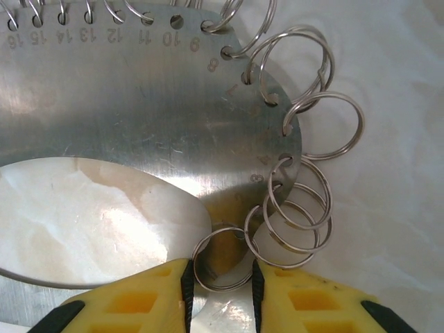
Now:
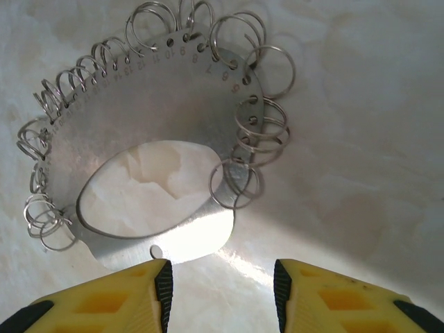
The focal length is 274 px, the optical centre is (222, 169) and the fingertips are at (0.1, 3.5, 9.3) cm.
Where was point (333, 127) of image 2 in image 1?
[407, 203]
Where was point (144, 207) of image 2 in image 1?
[91, 219]
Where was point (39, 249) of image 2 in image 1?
out of view
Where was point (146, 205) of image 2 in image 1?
[94, 217]
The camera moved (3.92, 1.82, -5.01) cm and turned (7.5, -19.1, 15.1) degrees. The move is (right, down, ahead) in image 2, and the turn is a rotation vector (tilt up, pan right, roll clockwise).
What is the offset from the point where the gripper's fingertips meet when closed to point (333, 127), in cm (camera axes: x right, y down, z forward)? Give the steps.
Same point in image 1: (407, 203)
Lens distortion: small
With the camera's turn undone = (407, 203) rotated by (-7.5, 19.1, -15.1) degrees = (602, 175)
Shift in x = 602 - 333 = 269 px
Pixels from centre = 602 - 222 = 380 px
Depth = (focal length * move right - pixels from centre * move ahead) / shift = (274 * 3.92 - 380 * (-5.01)) / 269 = (1074.08 - (-1903.8)) / 269 = 2977.88 / 269 = 11.1 cm
Right of the camera = (x - centre x) * depth / focal length = (333 - 222) * 11.1 / 274 = 4.5 cm
Down from the camera = (y - centre y) * depth / focal length = (127 - 169) * 11.1 / 274 = -1.7 cm
From the fingertips = (right, down, depth) - fingertips = (4.5, -1.7, 11.1) - (0.1, 3.5, 9.3) = (4.4, -5.2, 1.8) cm
Between the fingers? no
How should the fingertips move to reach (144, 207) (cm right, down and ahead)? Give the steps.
Same point in image 1: (91, 219)
Lens distortion: small
With the camera's turn undone = (91, 219) rotated by (-7.5, 19.1, -15.1) degrees = (208, 271)
Shift in x = 208 - 144 = 64 px
Pixels from centre = 208 - 222 = -14 px
Depth = (focal length * move right - pixels from centre * move ahead) / shift = (274 * 3.92 - (-14) * (-5.01)) / 64 = (1074.08 - 70.14) / 64 = 1003.94 / 64 = 15.7 cm
Right of the camera = (x - centre x) * depth / focal length = (144 - 222) * 15.7 / 274 = -4.5 cm
Down from the camera = (y - centre y) * depth / focal length = (207 - 169) * 15.7 / 274 = 2.2 cm
From the fingertips = (right, down, depth) - fingertips = (-4.5, 2.2, 15.7) - (0.1, 3.5, 9.3) = (-4.6, -1.3, 6.4) cm
Between the fingers? no
